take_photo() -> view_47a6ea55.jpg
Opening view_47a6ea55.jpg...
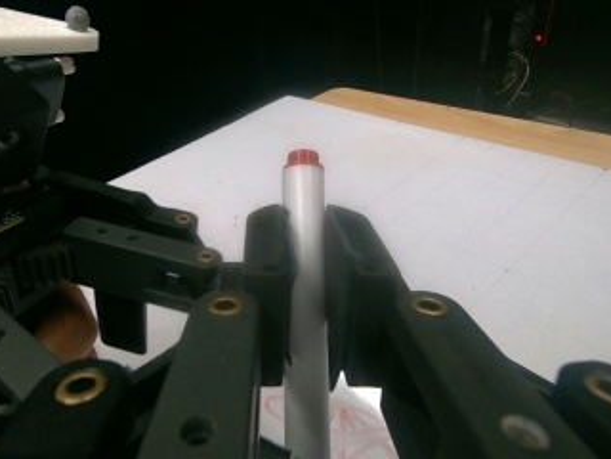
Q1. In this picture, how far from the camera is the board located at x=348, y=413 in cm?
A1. 21.0

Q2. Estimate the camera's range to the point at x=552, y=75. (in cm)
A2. 168.0

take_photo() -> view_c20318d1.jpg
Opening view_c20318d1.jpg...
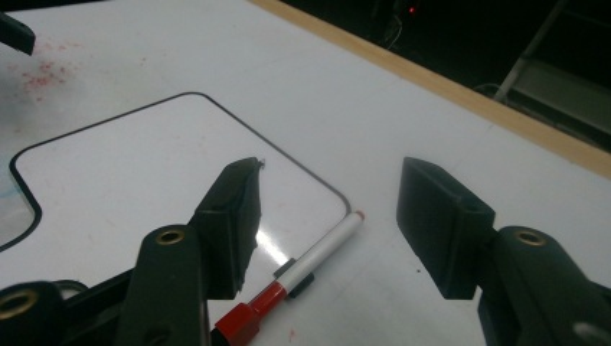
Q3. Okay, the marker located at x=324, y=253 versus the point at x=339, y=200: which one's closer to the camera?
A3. marker located at x=324, y=253

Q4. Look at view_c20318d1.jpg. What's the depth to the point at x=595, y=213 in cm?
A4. 26.2

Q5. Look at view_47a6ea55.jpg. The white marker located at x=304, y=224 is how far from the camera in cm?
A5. 9.5

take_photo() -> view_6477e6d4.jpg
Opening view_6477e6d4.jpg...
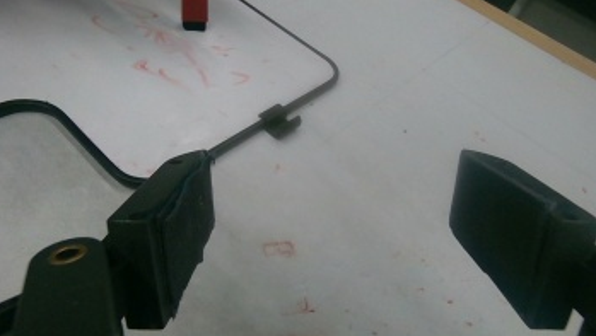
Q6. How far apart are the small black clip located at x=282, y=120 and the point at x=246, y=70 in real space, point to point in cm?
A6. 4.7

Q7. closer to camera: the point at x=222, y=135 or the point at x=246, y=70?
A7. point at x=222, y=135

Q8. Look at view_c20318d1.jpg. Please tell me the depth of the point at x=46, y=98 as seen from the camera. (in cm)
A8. 27.9

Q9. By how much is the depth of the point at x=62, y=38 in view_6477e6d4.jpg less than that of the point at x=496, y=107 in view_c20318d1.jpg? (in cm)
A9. 18.9

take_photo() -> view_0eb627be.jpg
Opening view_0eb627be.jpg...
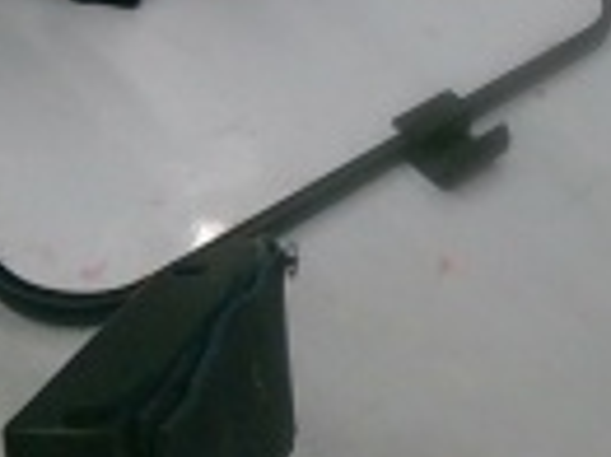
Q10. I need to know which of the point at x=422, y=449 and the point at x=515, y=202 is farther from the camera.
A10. point at x=515, y=202

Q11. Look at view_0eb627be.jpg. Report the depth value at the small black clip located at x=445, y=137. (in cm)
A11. 20.8

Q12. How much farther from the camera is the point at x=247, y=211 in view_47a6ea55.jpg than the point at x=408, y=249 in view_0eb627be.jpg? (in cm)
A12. 18.4

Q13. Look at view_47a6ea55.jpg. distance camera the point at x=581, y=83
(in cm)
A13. 159.9

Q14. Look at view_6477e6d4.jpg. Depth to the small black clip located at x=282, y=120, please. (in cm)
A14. 21.1

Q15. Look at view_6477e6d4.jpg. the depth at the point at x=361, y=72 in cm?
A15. 26.6

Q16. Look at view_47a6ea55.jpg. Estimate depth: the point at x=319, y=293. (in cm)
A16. 9.4

